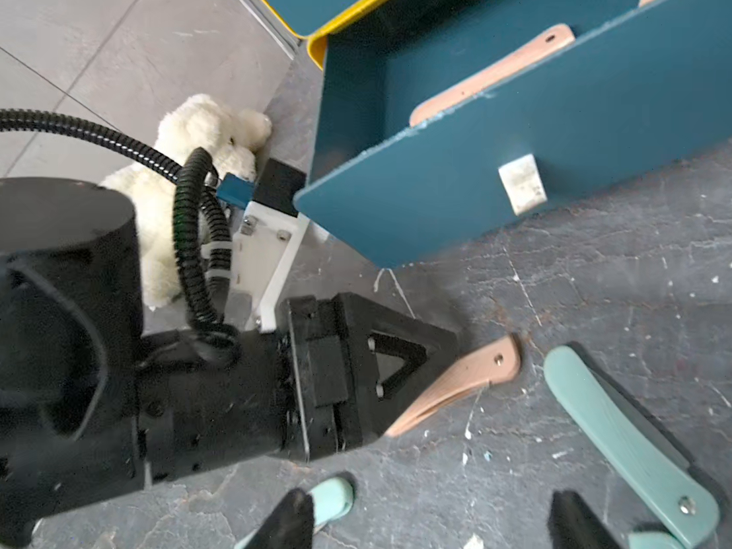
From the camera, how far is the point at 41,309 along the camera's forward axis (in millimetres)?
143

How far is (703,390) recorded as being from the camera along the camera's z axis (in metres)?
0.187

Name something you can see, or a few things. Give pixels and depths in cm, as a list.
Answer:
- pink knife [471,374]: 26.1 cm

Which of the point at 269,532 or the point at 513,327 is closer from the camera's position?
the point at 269,532

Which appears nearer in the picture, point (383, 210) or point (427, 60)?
point (383, 210)

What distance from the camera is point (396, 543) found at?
259 mm

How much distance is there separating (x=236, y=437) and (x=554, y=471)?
0.153 metres

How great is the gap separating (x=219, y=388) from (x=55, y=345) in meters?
0.062

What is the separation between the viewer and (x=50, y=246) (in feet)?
0.454

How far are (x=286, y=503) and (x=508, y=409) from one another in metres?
0.182

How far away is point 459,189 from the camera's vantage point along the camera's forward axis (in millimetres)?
185

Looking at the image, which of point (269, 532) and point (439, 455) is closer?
point (269, 532)

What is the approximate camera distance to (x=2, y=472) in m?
0.171

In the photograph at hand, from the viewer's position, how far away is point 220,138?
517 mm

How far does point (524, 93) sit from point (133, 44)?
628 mm

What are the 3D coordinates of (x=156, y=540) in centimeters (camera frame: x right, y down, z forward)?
(-16.1, 19.8, 39.8)

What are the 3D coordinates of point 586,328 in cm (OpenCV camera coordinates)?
(12.4, 2.8, 23.4)

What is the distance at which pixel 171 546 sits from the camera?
0.383 metres
